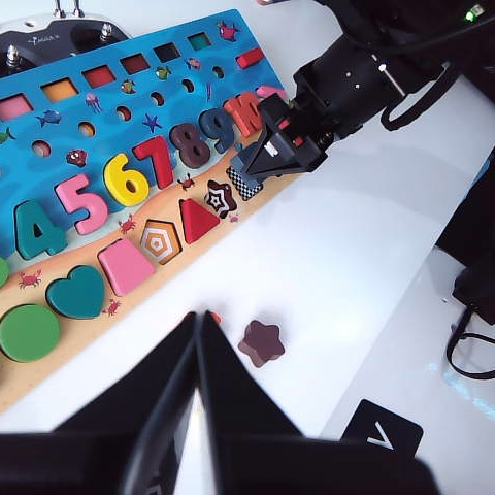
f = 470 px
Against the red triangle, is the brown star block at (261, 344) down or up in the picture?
Down
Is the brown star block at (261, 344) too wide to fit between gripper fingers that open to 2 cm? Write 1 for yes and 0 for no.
1
